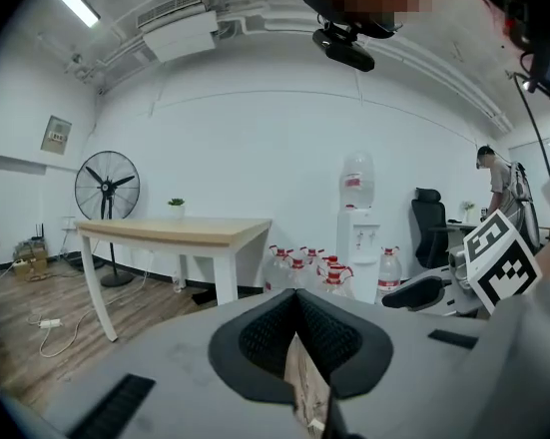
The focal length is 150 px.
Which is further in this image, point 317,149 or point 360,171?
point 317,149

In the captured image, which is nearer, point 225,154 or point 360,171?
point 360,171

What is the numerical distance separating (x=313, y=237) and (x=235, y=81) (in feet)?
6.329

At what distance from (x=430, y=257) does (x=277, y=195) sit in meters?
1.461

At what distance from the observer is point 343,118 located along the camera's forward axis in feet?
4.151

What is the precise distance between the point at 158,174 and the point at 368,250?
2.193 m

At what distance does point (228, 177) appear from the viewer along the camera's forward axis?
137.5 centimetres

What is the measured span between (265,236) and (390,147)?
1.601 metres

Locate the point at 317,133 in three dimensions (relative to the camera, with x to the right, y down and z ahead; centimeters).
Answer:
(39.9, -83.5, 129.3)

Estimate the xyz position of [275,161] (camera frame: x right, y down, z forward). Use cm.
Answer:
(-0.6, -53.6, 133.4)

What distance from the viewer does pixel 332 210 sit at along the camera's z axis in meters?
1.309

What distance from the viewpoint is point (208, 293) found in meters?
1.326

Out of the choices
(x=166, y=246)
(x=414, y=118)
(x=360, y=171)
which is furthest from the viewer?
(x=414, y=118)

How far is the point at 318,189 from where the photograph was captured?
1.312 m

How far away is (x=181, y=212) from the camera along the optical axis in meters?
1.043

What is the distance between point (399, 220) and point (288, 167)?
1.258 m

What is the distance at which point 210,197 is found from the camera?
1398mm

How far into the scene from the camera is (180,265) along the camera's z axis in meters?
1.380

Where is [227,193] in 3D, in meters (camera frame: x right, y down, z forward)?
(-0.448, -0.244, 1.382)

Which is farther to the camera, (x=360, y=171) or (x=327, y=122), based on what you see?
(x=327, y=122)

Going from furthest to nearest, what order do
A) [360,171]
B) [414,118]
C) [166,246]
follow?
[414,118] > [360,171] > [166,246]

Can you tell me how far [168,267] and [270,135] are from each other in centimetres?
174.2

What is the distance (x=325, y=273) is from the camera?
2.407 feet
